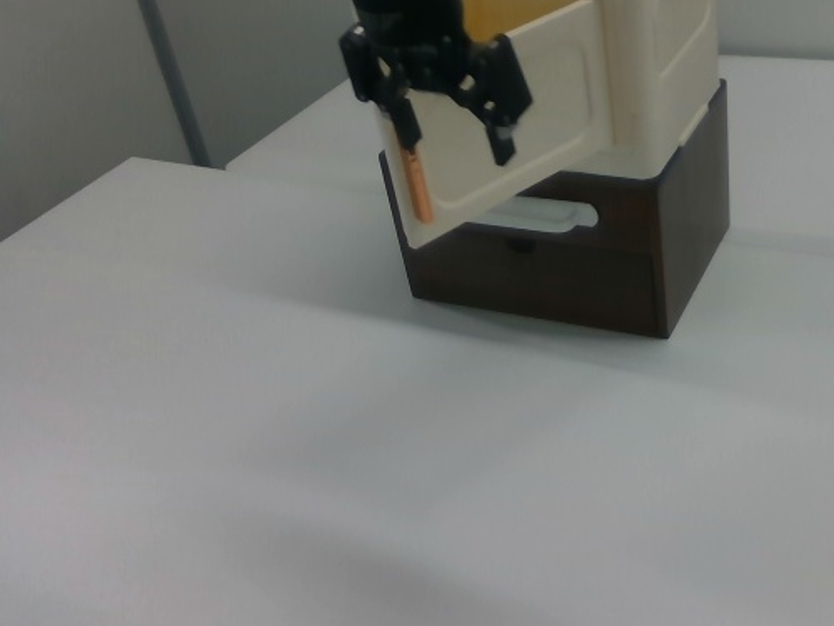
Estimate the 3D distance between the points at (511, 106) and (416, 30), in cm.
8.6
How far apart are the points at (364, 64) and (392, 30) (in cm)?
9.1
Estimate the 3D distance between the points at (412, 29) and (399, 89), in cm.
8.1
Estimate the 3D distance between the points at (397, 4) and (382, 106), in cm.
12.7
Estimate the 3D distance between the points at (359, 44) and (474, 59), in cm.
10.4
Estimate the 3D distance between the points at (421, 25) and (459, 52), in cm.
3.7
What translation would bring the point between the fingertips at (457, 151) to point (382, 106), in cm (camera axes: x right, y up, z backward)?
-5.8, 3.4, 1.2
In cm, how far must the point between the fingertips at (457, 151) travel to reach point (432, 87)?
6.9
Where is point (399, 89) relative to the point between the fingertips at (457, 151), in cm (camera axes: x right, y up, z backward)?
-4.2, 4.3, 3.8
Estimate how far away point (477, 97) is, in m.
0.74
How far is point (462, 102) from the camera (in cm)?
74.1
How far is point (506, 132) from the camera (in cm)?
76.0
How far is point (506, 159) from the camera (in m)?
0.78
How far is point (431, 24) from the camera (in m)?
0.70
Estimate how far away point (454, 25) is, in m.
0.71
